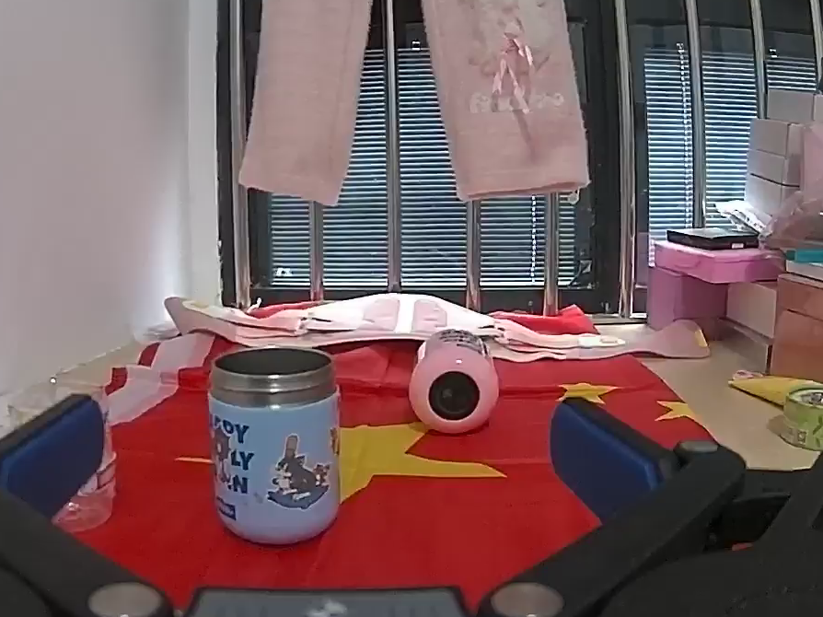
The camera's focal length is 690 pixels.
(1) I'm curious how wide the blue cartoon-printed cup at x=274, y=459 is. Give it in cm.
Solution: 7.9 cm.
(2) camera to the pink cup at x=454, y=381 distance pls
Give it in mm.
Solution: 596 mm.
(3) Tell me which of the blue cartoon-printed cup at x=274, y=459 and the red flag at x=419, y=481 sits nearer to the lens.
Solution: The blue cartoon-printed cup.
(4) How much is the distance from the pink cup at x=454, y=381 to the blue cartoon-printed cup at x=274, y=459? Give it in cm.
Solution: 25.0 cm.
